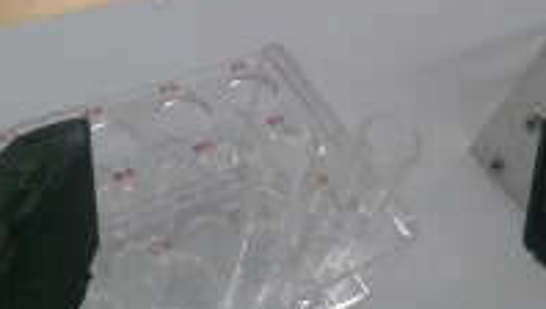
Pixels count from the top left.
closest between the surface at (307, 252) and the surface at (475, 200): the surface at (307, 252)
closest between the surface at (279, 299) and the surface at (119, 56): the surface at (279, 299)
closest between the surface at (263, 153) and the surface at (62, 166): the surface at (62, 166)
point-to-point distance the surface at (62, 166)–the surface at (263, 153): 10 centimetres
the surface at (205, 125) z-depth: 18 centimetres
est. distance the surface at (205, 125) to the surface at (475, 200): 15 centimetres
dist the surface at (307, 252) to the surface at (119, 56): 16 centimetres
